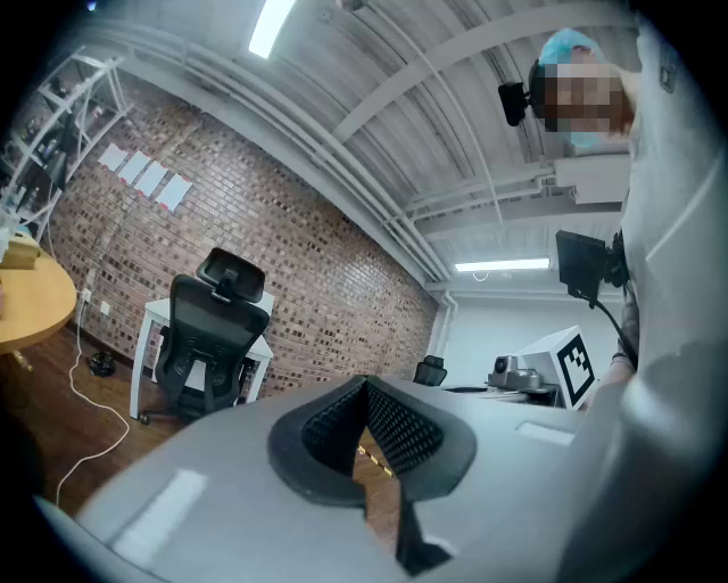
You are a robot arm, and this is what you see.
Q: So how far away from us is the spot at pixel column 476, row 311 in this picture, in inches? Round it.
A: I'd say 110 in.
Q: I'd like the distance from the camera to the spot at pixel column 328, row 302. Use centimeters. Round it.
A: Its depth is about 187 cm.
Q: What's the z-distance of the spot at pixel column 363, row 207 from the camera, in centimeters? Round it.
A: Looks like 209 cm.
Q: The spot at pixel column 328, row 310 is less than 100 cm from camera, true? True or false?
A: false
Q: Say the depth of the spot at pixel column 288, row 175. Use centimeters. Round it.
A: That's 149 cm.
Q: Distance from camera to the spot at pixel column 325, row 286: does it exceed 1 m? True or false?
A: true
